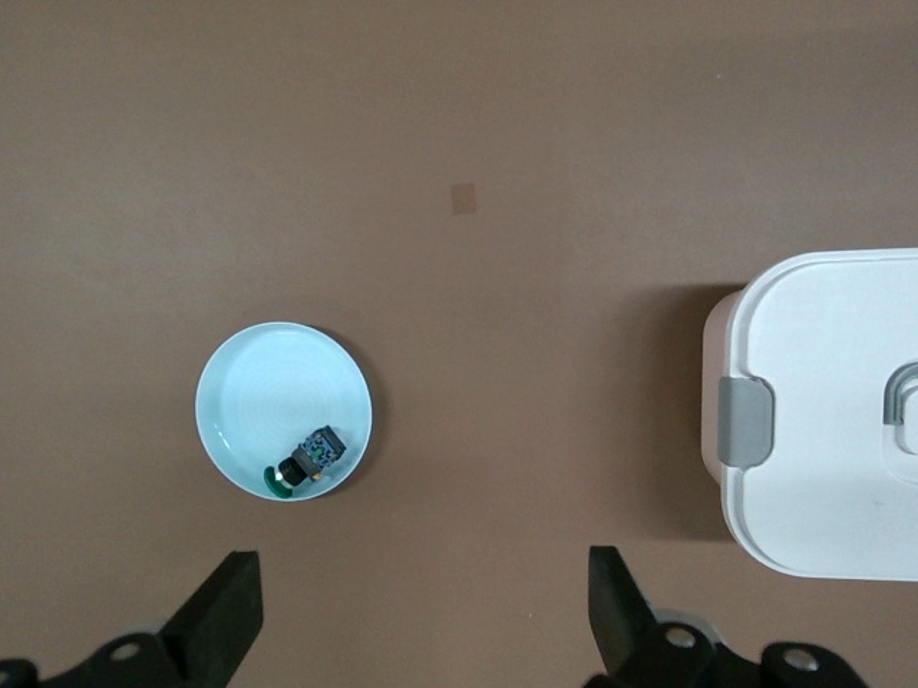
1. How far must I push the gripper forward so the fingertips line up with the light blue plate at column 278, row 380?
411 millimeters
2. Left of the end effector or right of it, where's the light blue plate?
left
